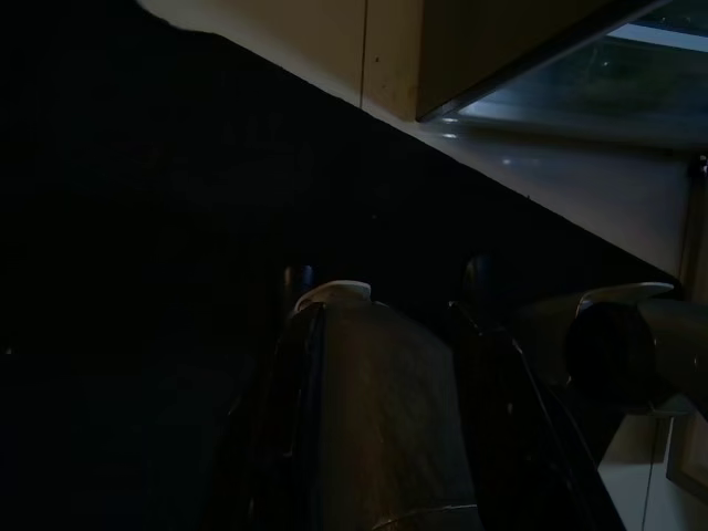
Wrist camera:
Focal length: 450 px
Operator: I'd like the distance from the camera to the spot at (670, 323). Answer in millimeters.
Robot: 342 mm.
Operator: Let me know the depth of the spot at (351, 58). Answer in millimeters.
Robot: 631 mm.
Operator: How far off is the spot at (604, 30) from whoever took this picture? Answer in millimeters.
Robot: 303 mm.
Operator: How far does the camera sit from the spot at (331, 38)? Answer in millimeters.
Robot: 622 mm.
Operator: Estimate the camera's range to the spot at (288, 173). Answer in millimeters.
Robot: 630 mm.
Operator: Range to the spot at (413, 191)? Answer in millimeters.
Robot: 670 mm.
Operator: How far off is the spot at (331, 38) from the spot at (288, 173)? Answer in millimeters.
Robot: 197 mm.
